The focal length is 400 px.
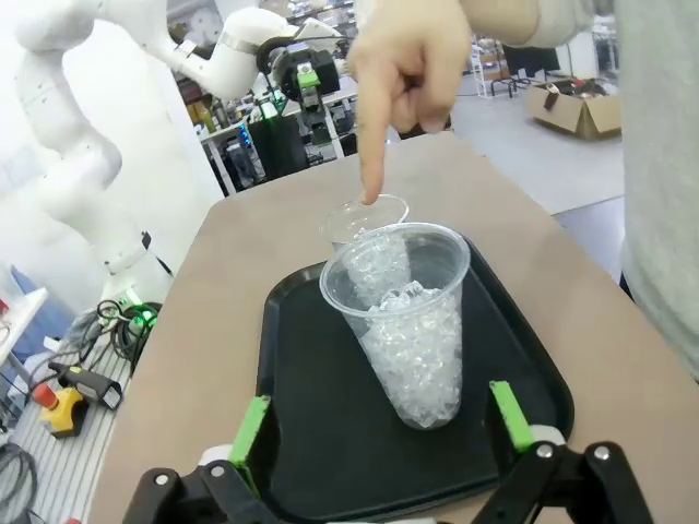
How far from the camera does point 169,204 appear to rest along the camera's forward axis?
1747 mm

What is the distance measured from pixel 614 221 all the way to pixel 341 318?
6.723ft

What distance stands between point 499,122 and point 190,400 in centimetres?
393.4

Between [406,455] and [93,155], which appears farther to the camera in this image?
[93,155]

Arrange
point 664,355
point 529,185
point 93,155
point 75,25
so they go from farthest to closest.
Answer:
point 529,185 → point 93,155 → point 75,25 → point 664,355

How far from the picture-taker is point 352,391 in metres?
0.337

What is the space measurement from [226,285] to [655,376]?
21.26 inches

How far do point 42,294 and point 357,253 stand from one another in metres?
1.088

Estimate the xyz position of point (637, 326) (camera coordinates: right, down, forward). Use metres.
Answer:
(0.257, 0.046, 0.279)

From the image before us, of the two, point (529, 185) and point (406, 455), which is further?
point (529, 185)

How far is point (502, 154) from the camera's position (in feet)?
9.532

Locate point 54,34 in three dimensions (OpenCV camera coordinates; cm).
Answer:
(-50.2, -41.8, 46.4)

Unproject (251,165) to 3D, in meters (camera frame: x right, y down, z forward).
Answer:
(-0.749, -0.901, 3.147)

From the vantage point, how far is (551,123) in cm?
321.8

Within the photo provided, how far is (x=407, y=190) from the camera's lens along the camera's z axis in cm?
63.8

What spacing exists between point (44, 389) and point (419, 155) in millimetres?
835

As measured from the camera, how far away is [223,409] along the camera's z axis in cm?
36.2

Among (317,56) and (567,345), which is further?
(317,56)

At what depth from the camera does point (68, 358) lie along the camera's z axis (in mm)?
739

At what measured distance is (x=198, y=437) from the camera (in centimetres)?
33.8

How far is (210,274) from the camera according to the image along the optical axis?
622mm

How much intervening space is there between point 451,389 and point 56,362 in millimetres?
875

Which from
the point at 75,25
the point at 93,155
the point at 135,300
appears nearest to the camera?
the point at 75,25
